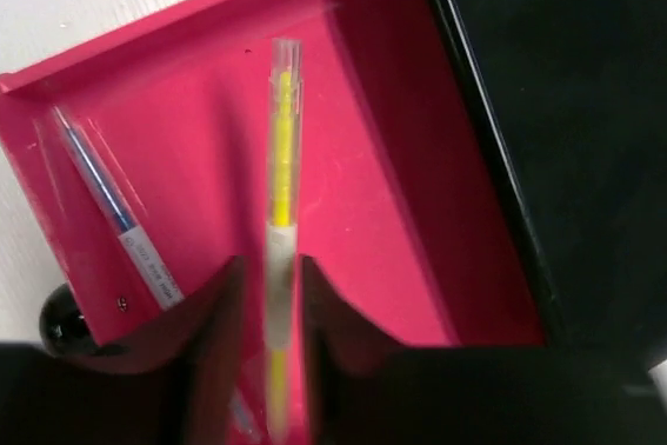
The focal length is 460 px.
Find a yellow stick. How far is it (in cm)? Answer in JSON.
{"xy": [281, 197], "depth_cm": 14.6}
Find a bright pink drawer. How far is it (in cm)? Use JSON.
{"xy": [385, 220], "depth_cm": 18.6}
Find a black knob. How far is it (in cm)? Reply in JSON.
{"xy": [65, 320], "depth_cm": 16.2}
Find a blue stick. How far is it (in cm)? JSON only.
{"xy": [102, 191], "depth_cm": 17.4}
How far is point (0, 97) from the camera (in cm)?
14.5
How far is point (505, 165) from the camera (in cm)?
13.5
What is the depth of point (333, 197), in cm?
18.5
